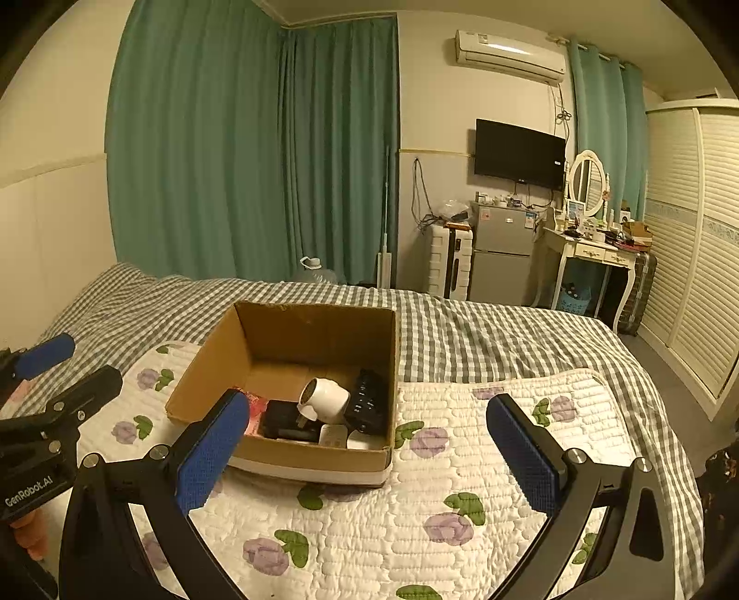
[INFO] camera-to-open cardboard box distance: 14.3 inches
[INFO] pixel of the floral quilt: (462, 485)
